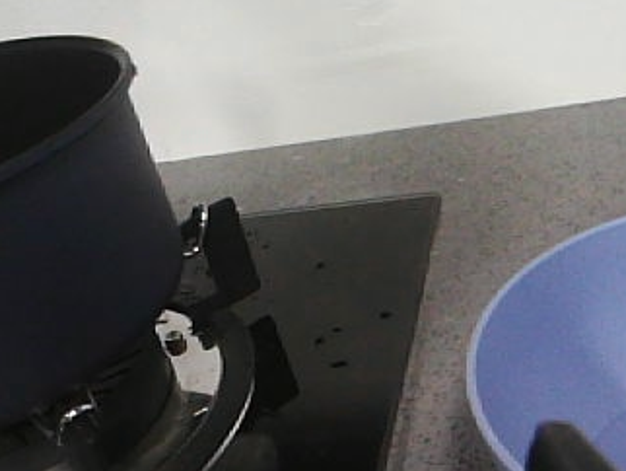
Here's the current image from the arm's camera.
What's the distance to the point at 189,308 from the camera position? 44.5 cm.
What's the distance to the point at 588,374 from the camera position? 32.2 cm.
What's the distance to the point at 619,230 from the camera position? 32.1 cm.
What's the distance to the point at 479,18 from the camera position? 57.6 cm.
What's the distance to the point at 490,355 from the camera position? 28.6 cm.
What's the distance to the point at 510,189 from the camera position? 51.0 cm.
